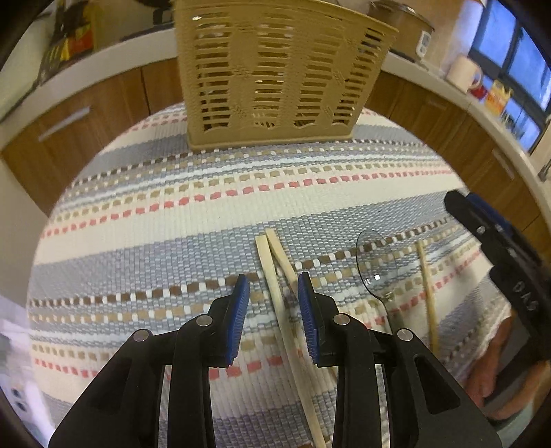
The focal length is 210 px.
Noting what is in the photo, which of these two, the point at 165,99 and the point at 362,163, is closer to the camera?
the point at 362,163

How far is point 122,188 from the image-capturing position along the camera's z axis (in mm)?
154

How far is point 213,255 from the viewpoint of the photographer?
137 millimetres

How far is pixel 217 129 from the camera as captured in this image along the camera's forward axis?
172 mm

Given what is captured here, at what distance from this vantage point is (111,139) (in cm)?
28.2

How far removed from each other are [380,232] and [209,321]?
14.8cm

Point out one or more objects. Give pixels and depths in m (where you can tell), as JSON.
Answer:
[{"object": "striped cloth", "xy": [155, 221], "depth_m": 0.144}, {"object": "single chopstick", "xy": [427, 289], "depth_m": 0.141}, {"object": "clear plastic spoon", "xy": [375, 265]}, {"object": "beige slotted basket", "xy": [272, 76], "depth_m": 0.135}]

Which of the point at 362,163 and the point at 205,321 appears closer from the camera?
the point at 205,321

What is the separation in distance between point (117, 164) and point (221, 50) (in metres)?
0.150

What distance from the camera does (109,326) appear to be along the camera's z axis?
100mm

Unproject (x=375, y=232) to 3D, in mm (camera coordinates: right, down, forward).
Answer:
(83, 3, 163)

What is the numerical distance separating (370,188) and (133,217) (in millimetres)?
212

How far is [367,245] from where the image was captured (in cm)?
15.5

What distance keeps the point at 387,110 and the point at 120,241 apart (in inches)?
25.29

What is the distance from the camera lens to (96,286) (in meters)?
0.111

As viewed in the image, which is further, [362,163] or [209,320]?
[362,163]

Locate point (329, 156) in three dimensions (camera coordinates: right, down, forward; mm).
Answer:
(54, -73, 201)

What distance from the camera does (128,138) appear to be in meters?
0.186
